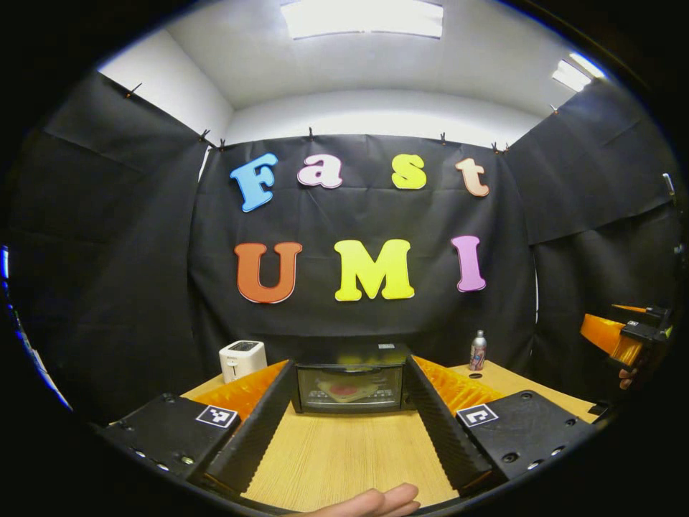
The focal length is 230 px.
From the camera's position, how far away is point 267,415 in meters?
0.081

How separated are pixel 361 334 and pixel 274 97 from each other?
243.0cm

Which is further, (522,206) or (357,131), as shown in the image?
(357,131)

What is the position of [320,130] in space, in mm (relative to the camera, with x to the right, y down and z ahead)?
(-143, -825, 1109)

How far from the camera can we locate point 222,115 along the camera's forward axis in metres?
1.440

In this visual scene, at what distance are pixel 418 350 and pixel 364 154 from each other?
3.568ft

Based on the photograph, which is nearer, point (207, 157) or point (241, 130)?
point (207, 157)

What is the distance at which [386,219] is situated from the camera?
1.009 metres

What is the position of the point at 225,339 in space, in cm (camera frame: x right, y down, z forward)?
(-52.7, 40.2, 85.5)

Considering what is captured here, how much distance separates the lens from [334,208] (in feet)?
3.292

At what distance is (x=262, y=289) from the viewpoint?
0.906 m

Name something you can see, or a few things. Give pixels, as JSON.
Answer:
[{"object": "wooden table", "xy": [341, 459]}]

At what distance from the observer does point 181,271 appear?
788mm

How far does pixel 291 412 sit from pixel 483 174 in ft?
4.663

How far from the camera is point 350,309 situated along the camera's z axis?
909 millimetres

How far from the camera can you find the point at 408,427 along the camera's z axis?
0.396 metres

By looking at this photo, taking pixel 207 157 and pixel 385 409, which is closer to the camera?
pixel 385 409

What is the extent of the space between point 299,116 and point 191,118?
0.931m
